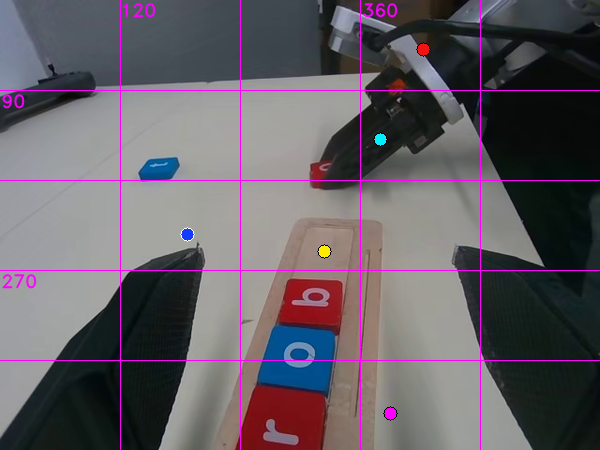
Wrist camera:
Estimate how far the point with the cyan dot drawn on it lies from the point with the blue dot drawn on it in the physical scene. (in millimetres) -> 151 millimeters
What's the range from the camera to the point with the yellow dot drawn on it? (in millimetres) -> Looks like 218 millimeters.
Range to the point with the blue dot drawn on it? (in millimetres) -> It's about 254 millimeters away.
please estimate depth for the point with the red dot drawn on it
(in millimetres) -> 258 millimeters, roughly.
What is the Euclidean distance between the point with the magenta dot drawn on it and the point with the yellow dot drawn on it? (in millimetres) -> Roughly 97 millimeters.
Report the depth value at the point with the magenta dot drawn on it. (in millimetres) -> Looks like 144 millimeters.
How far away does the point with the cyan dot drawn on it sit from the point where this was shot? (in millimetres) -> I'd say 264 millimeters.
